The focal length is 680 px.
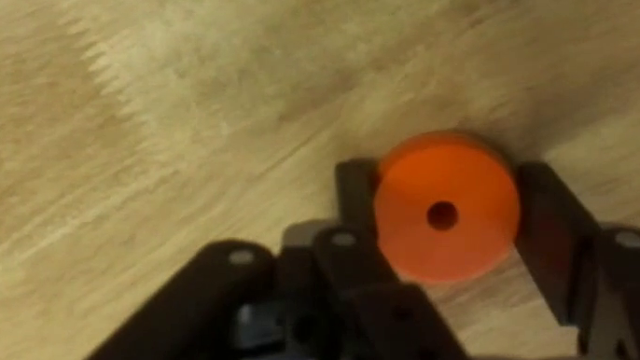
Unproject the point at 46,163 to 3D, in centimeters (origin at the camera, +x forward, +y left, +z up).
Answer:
(17.3, 6.9, 0.4)

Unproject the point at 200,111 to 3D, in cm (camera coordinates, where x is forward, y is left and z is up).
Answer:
(16.8, 3.0, 1.7)

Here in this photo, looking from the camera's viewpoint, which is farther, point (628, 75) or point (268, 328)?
point (628, 75)

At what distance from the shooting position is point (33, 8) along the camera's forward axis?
0.160 meters

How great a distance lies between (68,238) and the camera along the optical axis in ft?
0.590

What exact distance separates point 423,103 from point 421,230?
0.102 ft

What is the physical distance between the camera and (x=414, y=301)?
10.1cm

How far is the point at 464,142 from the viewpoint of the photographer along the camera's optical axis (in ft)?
0.522

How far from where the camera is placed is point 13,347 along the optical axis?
7.51 inches

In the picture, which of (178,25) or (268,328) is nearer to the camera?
(268,328)

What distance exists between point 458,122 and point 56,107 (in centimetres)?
9.9

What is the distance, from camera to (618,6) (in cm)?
15.7

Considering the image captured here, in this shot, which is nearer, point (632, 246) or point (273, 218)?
point (632, 246)

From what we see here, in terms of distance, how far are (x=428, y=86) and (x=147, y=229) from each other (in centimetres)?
8.1

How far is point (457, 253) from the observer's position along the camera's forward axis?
0.162m

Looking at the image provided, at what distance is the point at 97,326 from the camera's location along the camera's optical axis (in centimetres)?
18.8
